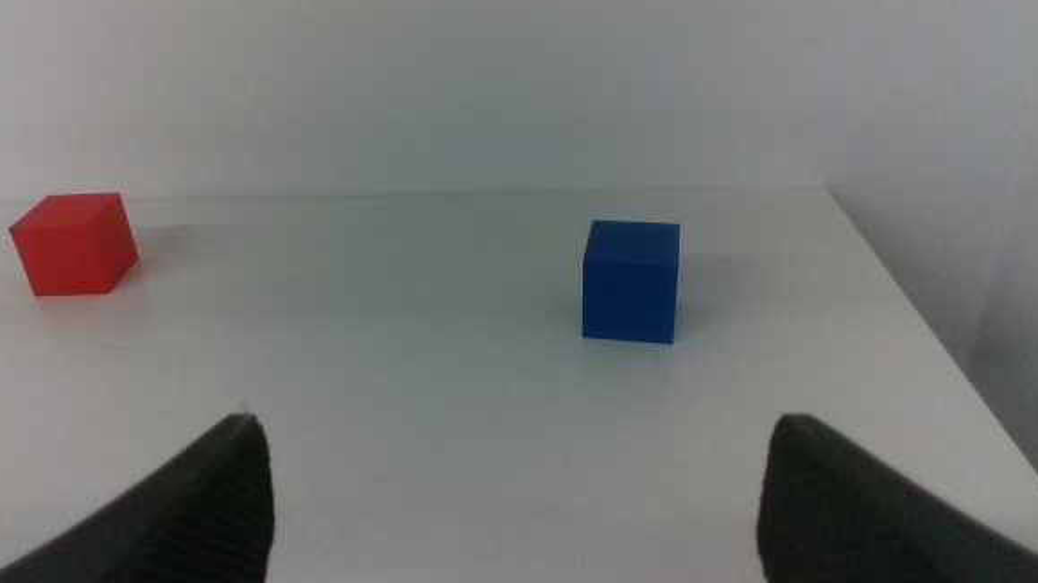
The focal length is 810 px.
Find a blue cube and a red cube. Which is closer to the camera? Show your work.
Blue cube: at (635, 248), depth ≈ 44.1 cm
Red cube: at (72, 235), depth ≈ 51.0 cm
Depths: 44.1 < 51.0
Closer: blue cube
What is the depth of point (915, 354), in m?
0.433
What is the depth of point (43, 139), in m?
0.661
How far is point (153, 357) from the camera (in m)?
0.458
